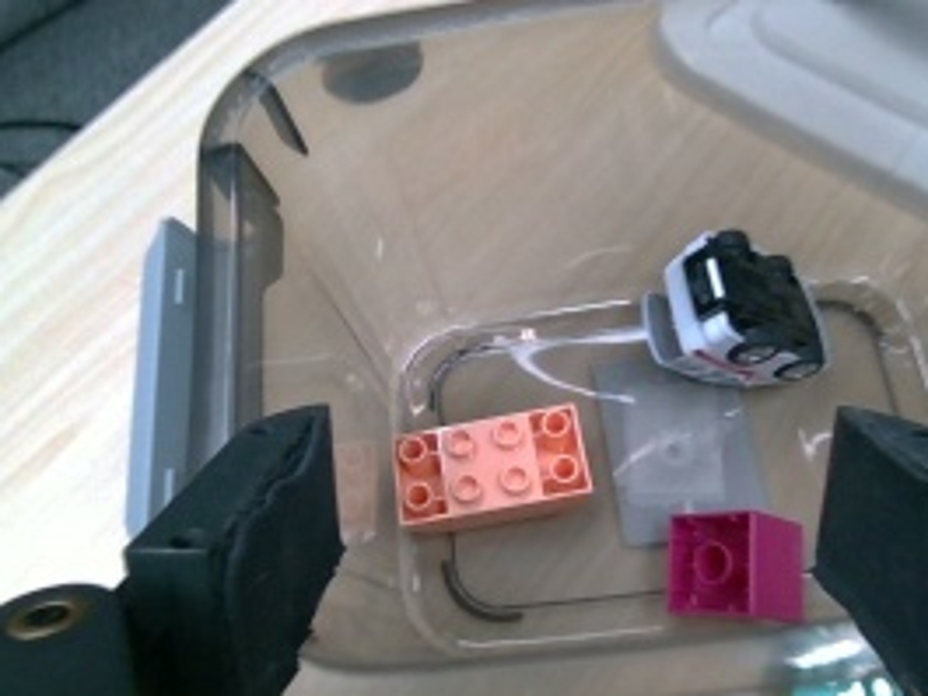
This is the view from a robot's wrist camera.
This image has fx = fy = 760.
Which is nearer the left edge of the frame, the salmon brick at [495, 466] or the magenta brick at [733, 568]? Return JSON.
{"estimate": "the salmon brick"}

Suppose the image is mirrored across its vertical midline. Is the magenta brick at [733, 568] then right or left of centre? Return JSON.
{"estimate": "left"}

